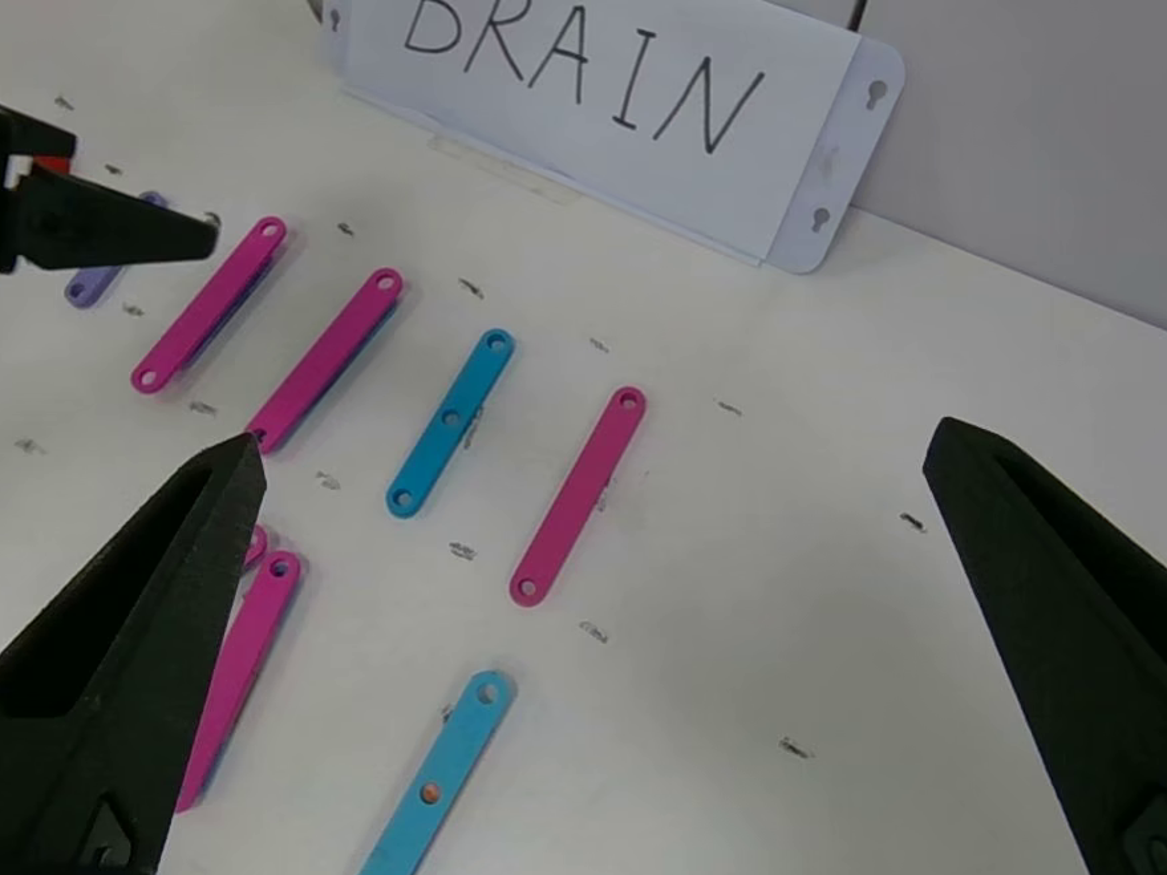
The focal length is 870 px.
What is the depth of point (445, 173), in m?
0.528
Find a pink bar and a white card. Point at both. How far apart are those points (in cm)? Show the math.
Pink bar: at (619, 422), depth ~ 44.8 cm
White card: at (708, 77), depth ~ 44.7 cm
Difference in the image plane ~ 18.5 cm
Depth difference = 44.8 - 44.7 = 0.1 cm
Distance = sqrt(difference in the image plane**2 + depth difference**2) = sqrt(18.5**2 + 0.1**2) = 18.5 cm
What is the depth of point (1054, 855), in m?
0.364
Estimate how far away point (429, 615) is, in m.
0.424
